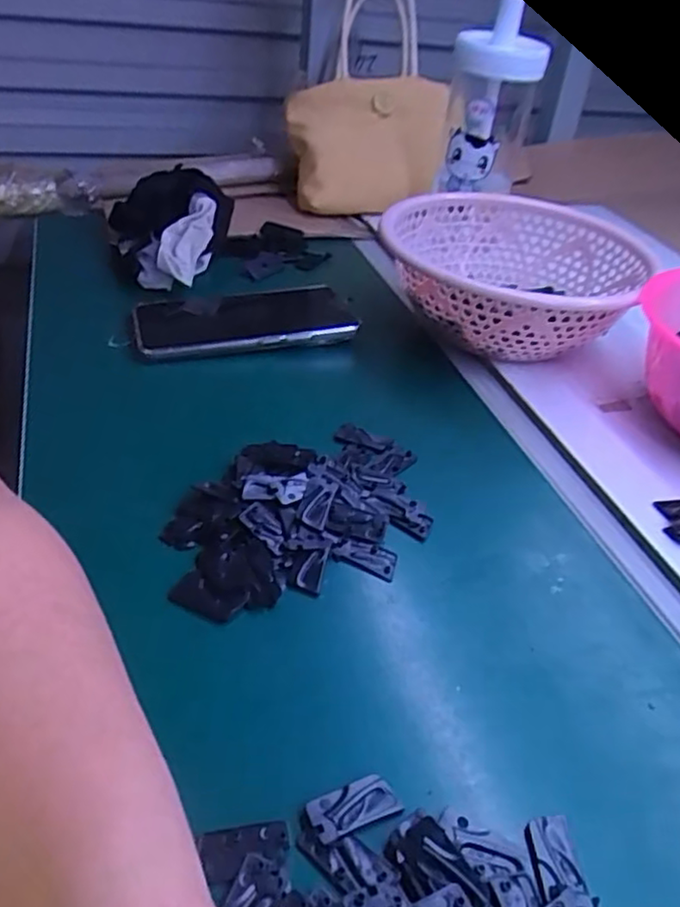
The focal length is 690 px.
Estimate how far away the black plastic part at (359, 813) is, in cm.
25.7
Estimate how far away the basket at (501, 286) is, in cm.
53.9
